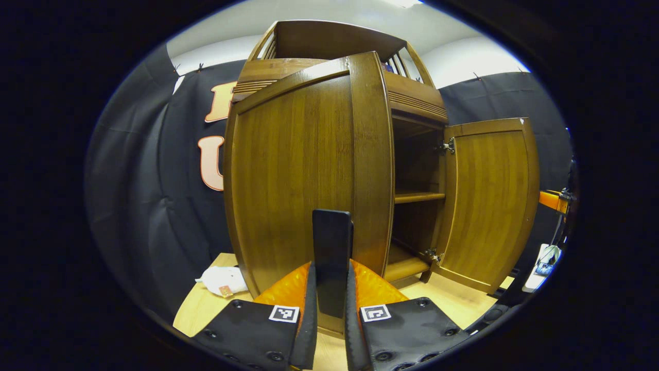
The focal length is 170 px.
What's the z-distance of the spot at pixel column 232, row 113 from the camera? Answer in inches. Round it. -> About 9 in.
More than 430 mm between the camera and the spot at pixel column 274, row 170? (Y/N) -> N.
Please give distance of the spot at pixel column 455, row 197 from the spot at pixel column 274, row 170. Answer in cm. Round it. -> About 41 cm.
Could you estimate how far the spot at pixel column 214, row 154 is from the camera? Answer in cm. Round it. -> About 66 cm.
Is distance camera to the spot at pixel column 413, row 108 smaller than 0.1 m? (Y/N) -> N.
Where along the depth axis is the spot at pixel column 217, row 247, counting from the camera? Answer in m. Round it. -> About 0.75 m.
